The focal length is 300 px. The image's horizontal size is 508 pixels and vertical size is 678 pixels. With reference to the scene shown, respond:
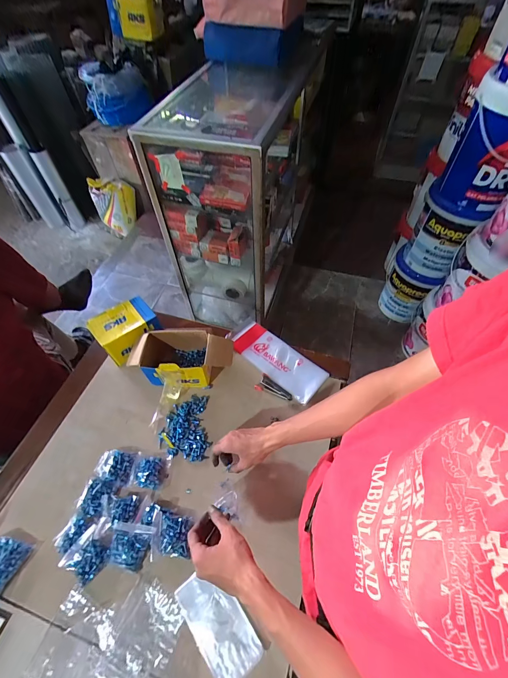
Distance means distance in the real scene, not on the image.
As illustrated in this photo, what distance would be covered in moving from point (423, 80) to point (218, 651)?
8.871 ft

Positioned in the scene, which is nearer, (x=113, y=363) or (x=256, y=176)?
(x=113, y=363)

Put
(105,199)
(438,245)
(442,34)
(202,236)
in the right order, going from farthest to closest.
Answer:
(105,199) > (442,34) > (438,245) > (202,236)

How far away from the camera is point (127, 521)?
565mm

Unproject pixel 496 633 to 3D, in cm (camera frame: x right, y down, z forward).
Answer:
(12.7, 15.4, 15.8)

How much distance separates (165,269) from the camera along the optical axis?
2105 millimetres

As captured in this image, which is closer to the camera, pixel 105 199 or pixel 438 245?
pixel 438 245

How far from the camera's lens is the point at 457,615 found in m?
0.18

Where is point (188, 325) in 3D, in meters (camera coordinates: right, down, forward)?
(-0.187, -0.040, 0.864)

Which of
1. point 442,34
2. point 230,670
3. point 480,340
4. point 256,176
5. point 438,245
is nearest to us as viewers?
point 480,340

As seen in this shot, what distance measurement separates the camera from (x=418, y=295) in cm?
159.5

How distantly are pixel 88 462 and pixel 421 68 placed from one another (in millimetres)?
2539

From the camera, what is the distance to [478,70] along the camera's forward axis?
3.714ft

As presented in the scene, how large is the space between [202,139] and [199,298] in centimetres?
74.2

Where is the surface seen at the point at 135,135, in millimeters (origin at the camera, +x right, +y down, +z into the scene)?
(-344, -590, 872)

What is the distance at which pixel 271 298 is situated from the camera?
174.9 cm

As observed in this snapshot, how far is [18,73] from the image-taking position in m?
1.89

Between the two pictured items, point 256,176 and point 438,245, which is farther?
point 438,245

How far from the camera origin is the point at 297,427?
0.51m

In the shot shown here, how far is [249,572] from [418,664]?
238mm

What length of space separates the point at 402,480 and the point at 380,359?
1529 mm

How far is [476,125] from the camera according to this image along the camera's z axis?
40.59 inches

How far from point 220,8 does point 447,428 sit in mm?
1663
